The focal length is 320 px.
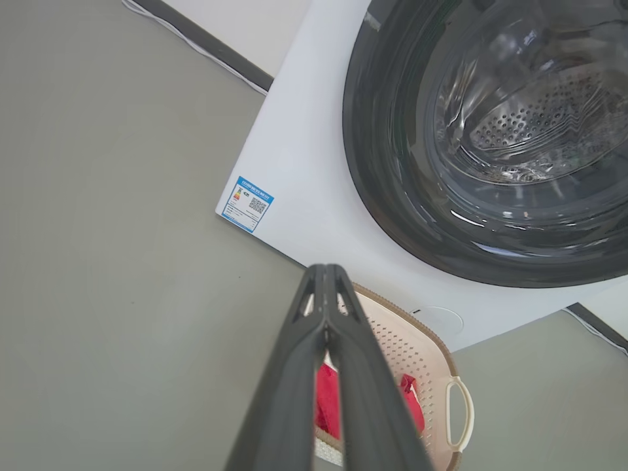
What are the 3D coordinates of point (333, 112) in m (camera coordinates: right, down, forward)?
(0.025, -0.168, 0.438)

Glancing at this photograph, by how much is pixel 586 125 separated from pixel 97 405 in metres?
0.712

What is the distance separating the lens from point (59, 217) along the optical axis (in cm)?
50.8

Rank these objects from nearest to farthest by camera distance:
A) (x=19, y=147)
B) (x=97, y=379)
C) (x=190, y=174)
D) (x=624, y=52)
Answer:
(x=624, y=52), (x=97, y=379), (x=19, y=147), (x=190, y=174)

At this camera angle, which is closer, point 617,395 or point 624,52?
point 624,52

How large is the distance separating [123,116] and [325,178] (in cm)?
48.5

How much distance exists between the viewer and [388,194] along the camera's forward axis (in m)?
0.456

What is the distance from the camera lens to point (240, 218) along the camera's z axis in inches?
24.76

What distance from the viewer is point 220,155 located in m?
0.771

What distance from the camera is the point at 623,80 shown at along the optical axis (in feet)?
1.080

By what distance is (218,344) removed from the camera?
20.47 inches

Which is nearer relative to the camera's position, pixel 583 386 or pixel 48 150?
pixel 48 150

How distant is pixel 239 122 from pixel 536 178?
2.365ft

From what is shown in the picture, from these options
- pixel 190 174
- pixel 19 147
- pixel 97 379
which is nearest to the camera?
pixel 97 379

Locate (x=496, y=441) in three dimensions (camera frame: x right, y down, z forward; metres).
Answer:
(0.434, 0.492, 0.698)

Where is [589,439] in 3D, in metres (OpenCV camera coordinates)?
(0.892, 0.662, 0.914)

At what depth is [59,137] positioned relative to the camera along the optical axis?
58.4cm

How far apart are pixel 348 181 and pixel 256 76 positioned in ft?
2.433

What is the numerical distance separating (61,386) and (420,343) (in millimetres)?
527

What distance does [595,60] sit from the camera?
0.330 meters

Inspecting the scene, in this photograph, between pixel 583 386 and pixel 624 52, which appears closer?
pixel 624 52

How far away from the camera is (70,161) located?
1.868 ft

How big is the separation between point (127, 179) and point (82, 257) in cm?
18.1
